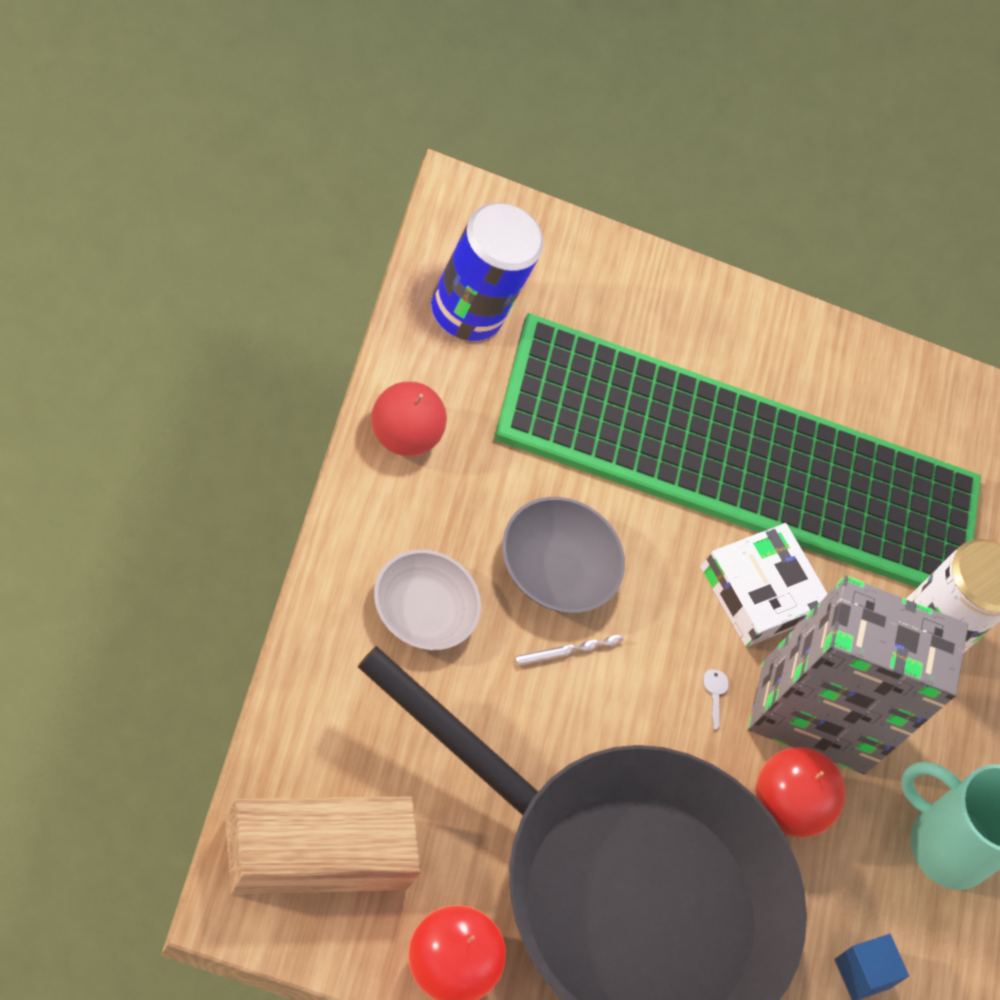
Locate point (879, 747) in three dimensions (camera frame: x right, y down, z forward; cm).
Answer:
(30.5, 19.9, 188.5)

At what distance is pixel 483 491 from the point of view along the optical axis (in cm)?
195.1

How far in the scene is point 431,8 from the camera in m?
3.045

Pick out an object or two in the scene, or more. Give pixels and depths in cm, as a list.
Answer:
- block [322,845]: 171.9 cm
- box [764,584]: 195.2 cm

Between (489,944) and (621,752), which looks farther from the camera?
(621,752)

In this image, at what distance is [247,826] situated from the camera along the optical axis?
1.709 m

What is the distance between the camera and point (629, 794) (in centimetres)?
185.4

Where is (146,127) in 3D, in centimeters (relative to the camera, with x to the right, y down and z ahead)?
(-42.6, -44.9, 282.8)

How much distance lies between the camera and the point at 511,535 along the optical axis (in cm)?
191.8

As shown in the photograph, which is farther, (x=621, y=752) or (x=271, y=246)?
(x=271, y=246)

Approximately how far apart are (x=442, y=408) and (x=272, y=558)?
732mm

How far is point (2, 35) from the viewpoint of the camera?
2.829 meters

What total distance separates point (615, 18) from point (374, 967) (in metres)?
1.728

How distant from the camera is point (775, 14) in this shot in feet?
10.558

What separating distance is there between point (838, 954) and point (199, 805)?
0.836 metres

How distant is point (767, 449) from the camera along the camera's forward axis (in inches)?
80.09

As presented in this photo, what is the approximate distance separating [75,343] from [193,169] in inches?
11.55

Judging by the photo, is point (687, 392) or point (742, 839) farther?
point (687, 392)
